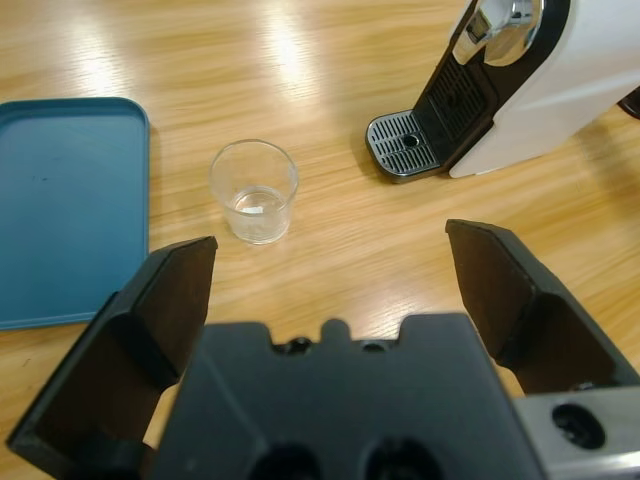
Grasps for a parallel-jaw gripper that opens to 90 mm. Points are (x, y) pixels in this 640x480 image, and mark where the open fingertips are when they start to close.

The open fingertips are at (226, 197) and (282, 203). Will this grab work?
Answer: No

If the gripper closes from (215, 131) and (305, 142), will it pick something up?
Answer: No

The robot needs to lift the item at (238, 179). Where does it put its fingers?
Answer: [[202, 189], [303, 186]]

